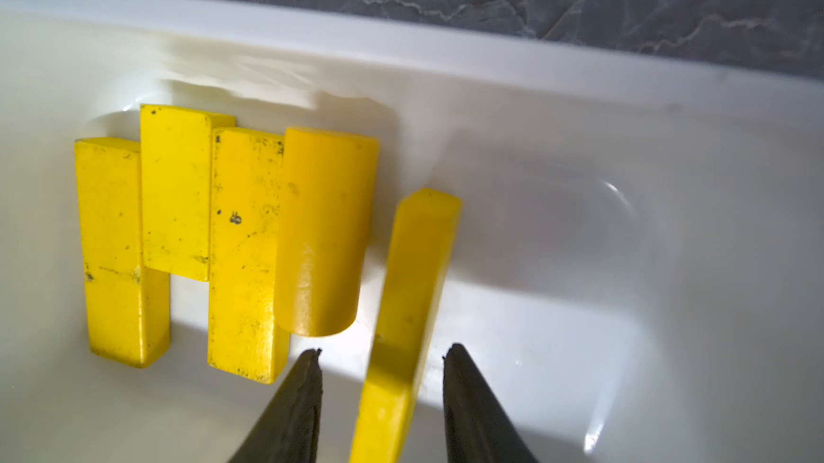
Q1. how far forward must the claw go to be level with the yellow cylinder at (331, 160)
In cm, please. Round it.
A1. 2 cm

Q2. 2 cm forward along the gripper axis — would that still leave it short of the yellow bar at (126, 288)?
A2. yep

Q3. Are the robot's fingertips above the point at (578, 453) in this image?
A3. yep

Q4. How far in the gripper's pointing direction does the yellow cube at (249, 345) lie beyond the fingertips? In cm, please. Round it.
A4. 2 cm

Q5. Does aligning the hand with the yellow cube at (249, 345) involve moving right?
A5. nope

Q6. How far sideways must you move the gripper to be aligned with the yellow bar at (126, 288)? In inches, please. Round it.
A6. left by 4 in

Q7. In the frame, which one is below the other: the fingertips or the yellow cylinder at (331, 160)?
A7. the fingertips

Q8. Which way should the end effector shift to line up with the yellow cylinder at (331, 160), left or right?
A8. left

